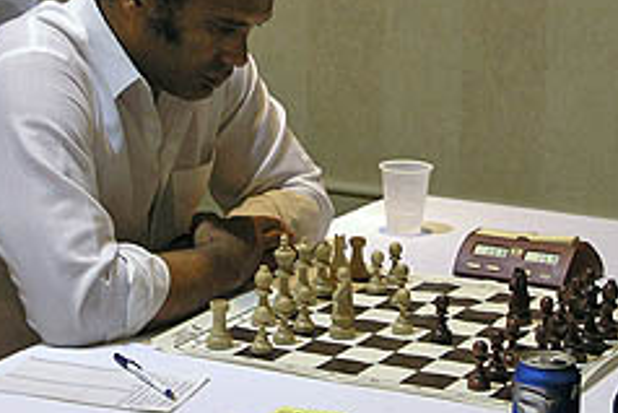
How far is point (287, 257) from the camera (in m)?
2.35
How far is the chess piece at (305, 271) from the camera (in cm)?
234.0
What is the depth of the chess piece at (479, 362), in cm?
202.0
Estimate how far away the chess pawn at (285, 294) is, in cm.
222.7
